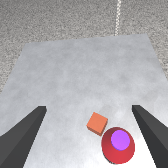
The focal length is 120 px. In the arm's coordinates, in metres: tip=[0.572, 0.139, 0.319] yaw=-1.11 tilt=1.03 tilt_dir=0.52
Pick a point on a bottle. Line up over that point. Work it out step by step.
Bottle: pixel (119, 144)
Where the gripper would land if lowered straight down: (99, 145)
Offset right in the picture ~ 0.037 m
Offset up in the picture ~ -0.020 m
Picture right, in the arm's axes = (cos(yaw), sin(yaw)) = (cos(-1.11), sin(-1.11)) = (0.445, -0.896)
Picture up, in the arm's axes = (-sin(yaw), cos(yaw)) = (0.896, 0.445)
Move = offset right * picture right + offset up * picture up = 0.037 * (0.445, -0.896) + (-0.020) * (0.896, 0.445) = (-0.001, -0.042) m
New position = tip + move = (0.572, 0.139) + (-0.001, -0.042) = (0.571, 0.097) m
Distance to move = sqrt((-0.001)**2 + (-0.042)**2) = 0.042 m
Already lined up (within 0.02 m)? 0.042 >= 0.02, so no
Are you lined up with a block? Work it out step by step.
Block: pixel (97, 124)
Where the gripper would land if lowered straight down: (99, 145)
Offset right in the picture ~ -0.001 m
Offset up in the picture ~ 0.047 m
Picture right, in the arm's axes = (cos(yaw), sin(yaw)) = (cos(-1.11), sin(-1.11)) = (0.445, -0.896)
Picture up, in the arm's axes = (-sin(yaw), cos(yaw)) = (0.896, 0.445)
Move = offset right * picture right + offset up * picture up = -0.001 * (0.445, -0.896) + 0.047 * (0.896, 0.445) = (0.042, 0.022) m
New position = tip + move = (0.572, 0.139) + (0.042, 0.022) = (0.614, 0.161) m
Distance to move = sqrt(0.042**2 + 0.022**2) = 0.047 m
Lined up (within 0.02 m)? 0.047 >= 0.02, so no
